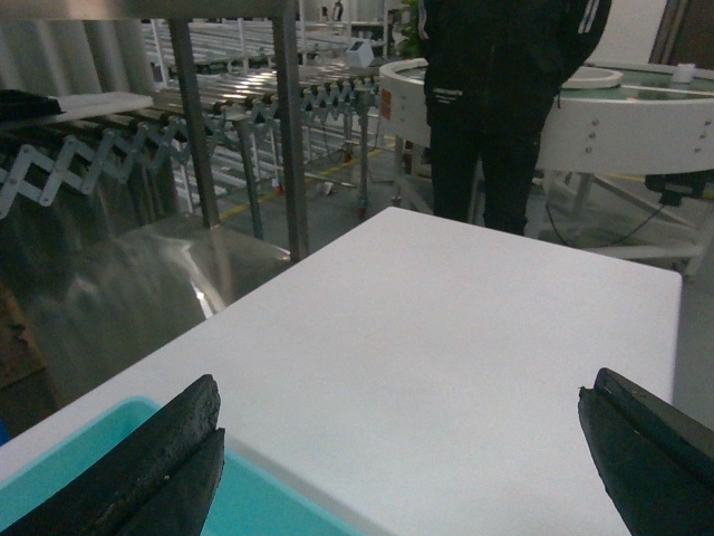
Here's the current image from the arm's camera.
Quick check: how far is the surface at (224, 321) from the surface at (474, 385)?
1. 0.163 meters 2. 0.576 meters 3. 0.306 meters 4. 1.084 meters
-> 3.
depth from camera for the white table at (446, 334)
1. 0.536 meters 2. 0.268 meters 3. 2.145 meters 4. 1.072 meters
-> 1.
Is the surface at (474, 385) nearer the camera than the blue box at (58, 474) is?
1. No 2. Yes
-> 1.
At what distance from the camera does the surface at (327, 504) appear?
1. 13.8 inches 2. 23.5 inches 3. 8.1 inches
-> 1.
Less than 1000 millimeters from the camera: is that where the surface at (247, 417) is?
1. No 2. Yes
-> 2.
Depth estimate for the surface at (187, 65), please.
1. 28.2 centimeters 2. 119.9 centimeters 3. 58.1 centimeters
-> 2.
